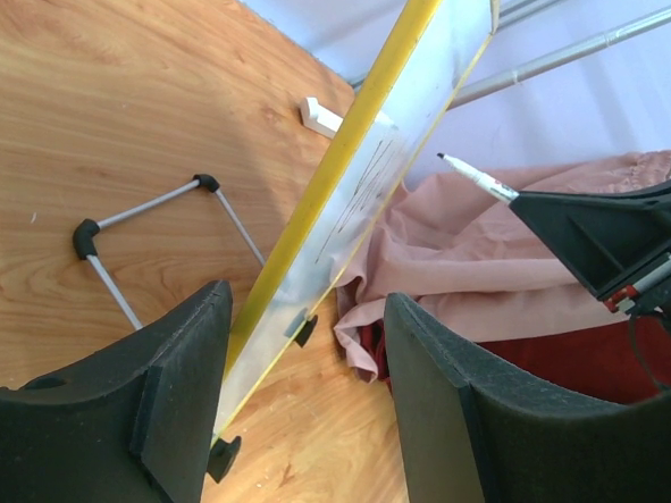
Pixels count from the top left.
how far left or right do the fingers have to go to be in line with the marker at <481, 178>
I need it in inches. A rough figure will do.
5 in right

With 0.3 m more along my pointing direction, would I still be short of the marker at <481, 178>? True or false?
false

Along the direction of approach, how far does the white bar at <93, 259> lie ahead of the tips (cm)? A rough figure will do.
9 cm

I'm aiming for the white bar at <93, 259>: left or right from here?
left

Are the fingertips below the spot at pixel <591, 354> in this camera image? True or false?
false

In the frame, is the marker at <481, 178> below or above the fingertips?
above

